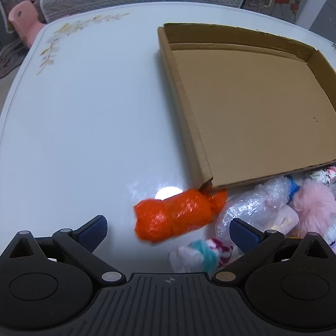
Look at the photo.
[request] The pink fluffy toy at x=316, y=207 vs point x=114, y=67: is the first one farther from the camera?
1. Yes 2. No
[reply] 2. No
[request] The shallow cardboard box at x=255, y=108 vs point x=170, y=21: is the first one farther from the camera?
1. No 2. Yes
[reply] 1. No
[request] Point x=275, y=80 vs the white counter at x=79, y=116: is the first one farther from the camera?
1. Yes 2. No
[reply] 1. Yes
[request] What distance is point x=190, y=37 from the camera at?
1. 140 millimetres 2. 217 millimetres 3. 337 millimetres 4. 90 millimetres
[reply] 2. 217 millimetres
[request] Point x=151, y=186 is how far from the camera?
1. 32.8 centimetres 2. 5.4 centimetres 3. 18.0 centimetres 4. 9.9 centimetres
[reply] 3. 18.0 centimetres
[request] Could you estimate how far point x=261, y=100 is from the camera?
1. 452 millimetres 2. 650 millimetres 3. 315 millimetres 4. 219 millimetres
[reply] 4. 219 millimetres
